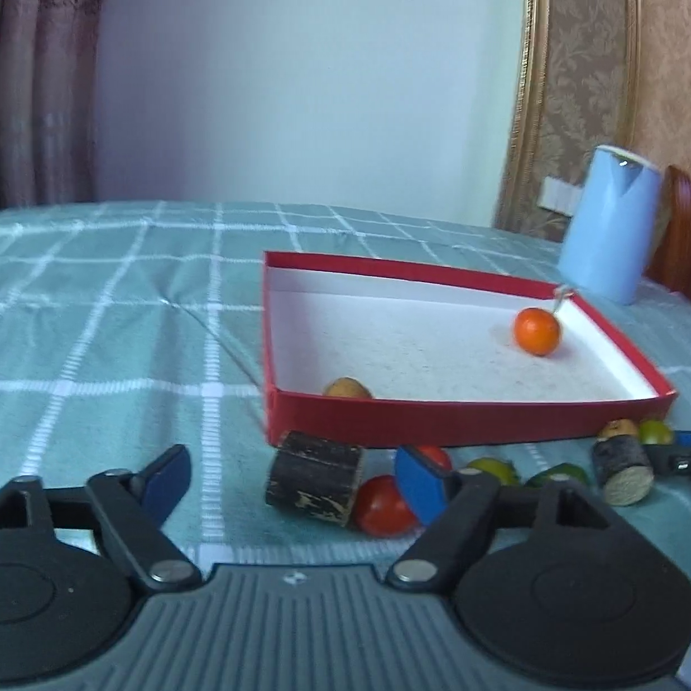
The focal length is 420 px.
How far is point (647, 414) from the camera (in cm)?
21.8
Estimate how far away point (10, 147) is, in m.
0.721
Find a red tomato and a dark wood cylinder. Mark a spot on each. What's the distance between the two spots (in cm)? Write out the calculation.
Red tomato: at (382, 512), depth ≈ 15.1 cm
Dark wood cylinder: at (313, 474), depth ≈ 15.1 cm
Gap in the image plane ≈ 3.2 cm
Depth gap = 15.1 − 15.1 = 0.0 cm
Total distance = √(gap in the image plane² + depth gap²) = √(3.2² + 0.0²) = 3.2 cm
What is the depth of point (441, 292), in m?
0.363
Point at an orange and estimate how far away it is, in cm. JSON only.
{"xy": [536, 328], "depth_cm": 29.6}
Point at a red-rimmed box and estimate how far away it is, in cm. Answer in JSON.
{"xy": [422, 333], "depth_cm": 31.1}
